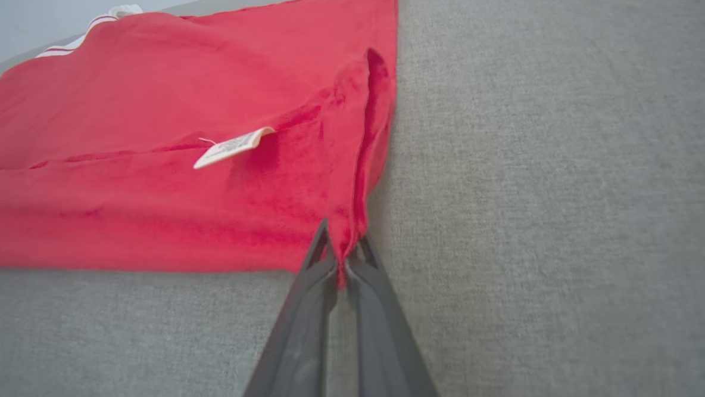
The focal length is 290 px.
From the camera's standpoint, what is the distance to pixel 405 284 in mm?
114

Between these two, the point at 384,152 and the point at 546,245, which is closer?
the point at 546,245

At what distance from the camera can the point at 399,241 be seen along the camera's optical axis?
123 mm

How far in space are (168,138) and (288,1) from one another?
7.00 inches

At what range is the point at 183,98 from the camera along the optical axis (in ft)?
0.682

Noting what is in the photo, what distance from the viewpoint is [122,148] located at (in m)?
0.187

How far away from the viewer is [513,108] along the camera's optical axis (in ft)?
0.486

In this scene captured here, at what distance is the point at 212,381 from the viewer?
0.112m

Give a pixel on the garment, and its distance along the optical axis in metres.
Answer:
(149, 158), 0.177 metres

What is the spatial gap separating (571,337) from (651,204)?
0.065 meters

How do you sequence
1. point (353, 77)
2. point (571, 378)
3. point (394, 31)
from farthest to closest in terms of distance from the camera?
point (394, 31) → point (353, 77) → point (571, 378)

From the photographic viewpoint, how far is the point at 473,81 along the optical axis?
0.164m

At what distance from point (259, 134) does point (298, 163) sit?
1.00 inches

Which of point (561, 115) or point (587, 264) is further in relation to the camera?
point (561, 115)

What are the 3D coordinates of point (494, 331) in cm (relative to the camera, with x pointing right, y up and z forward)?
(5.1, -4.7, 10.0)

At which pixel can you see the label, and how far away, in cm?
(233, 147), 15.1 cm

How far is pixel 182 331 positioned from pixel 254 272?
0.040m

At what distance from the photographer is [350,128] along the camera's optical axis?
0.495ft

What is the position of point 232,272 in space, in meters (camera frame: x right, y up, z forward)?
(-0.056, -0.035, 0.134)
